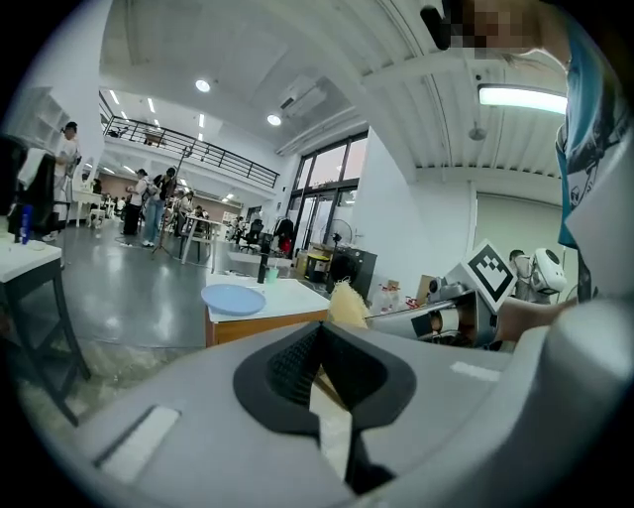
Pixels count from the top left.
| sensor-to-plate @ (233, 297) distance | 55 centimeters |
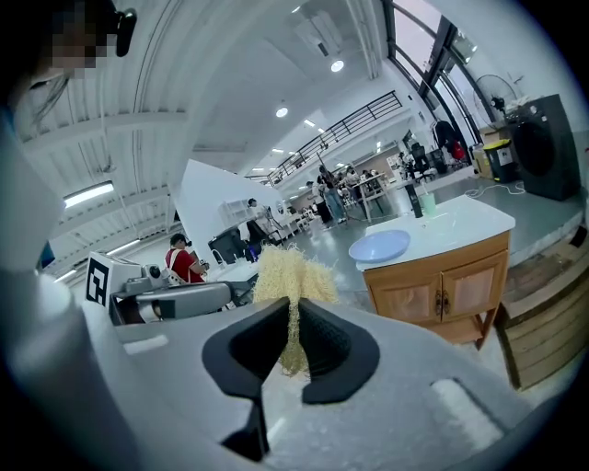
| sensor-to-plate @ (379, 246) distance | 53 centimeters |
